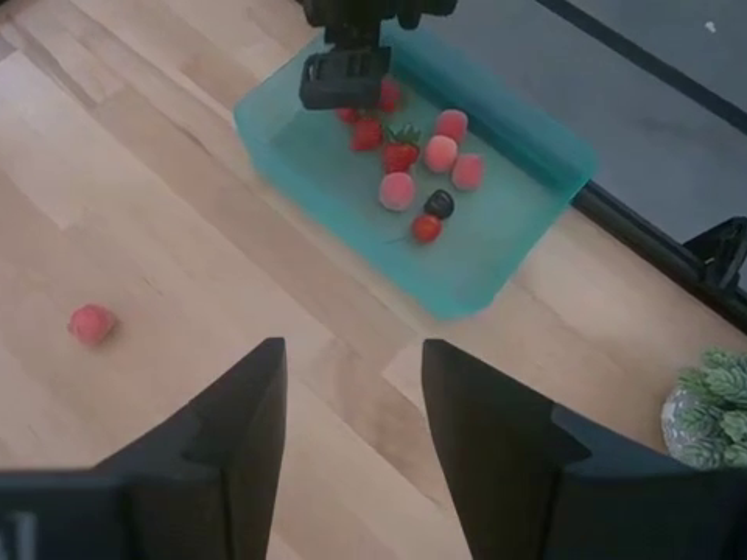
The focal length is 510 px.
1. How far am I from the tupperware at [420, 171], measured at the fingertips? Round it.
39 centimetres
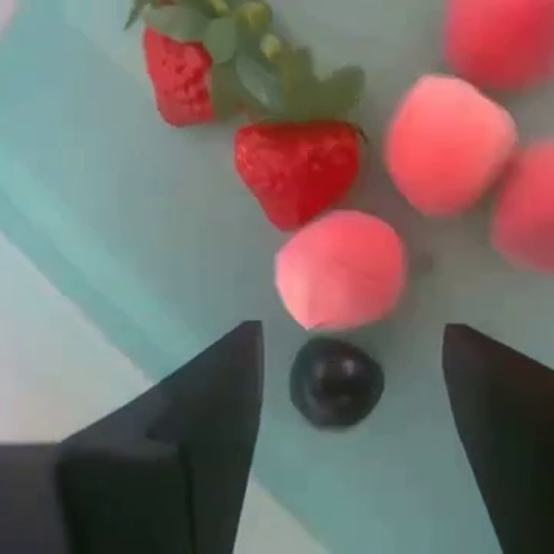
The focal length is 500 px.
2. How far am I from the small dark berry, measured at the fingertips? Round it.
3 centimetres
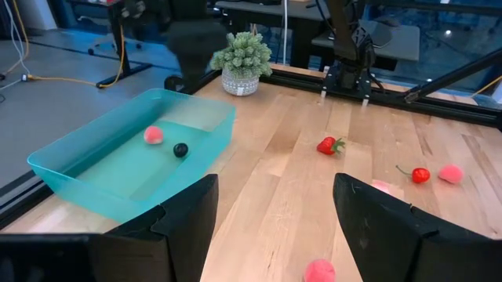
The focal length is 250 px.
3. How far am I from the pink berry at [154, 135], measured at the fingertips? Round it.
39 centimetres
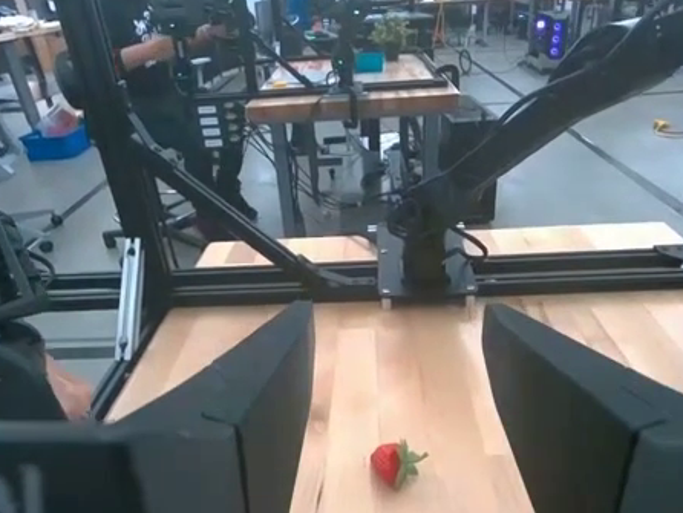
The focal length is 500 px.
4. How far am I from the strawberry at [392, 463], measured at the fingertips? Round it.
34 centimetres
